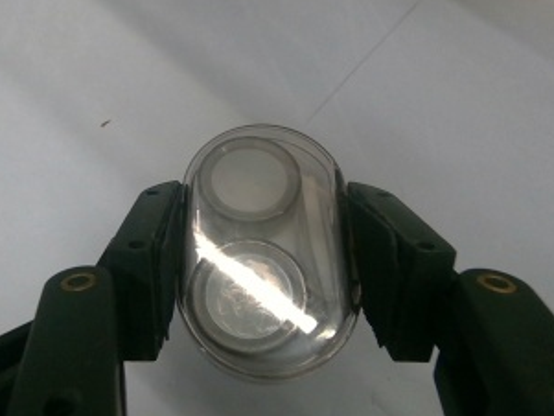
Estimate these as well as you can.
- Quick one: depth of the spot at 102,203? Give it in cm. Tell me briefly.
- 13.1 centimeters or so.
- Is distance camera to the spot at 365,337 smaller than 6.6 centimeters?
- no
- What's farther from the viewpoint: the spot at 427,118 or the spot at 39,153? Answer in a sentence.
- The spot at 427,118 is further.
